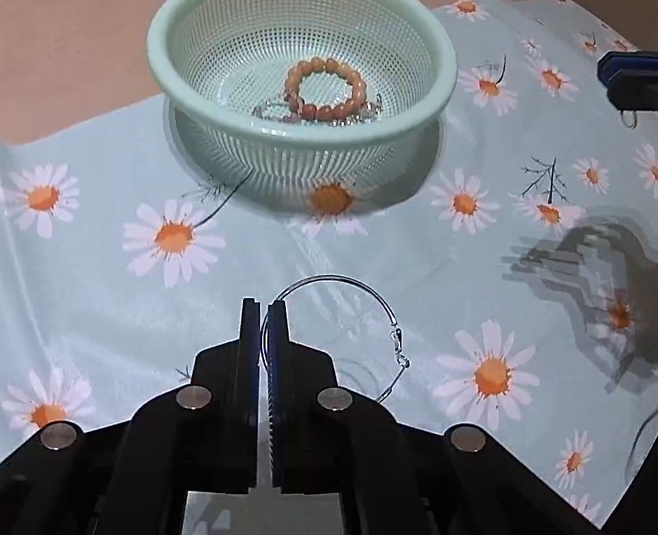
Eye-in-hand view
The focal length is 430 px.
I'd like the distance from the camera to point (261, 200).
27.2 cm.

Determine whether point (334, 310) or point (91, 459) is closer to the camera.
Point (91, 459).

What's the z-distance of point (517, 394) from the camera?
23.4 cm.

